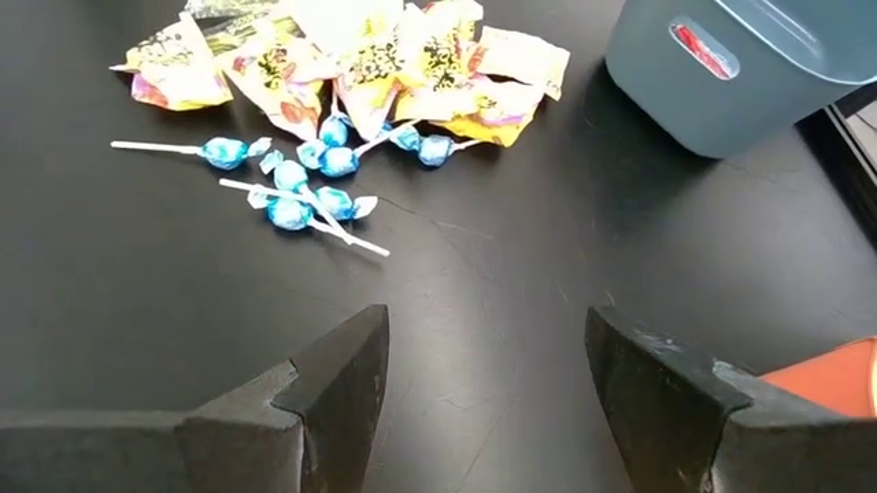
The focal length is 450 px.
Q: If the image centre were the origin and the x-axis pointed right, would the lollipop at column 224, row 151's x value be positive or negative?
A: negative
Q: Seen from the wrist camera, should the robot steer its gripper right or left to retreat from the lollipop?
A: right
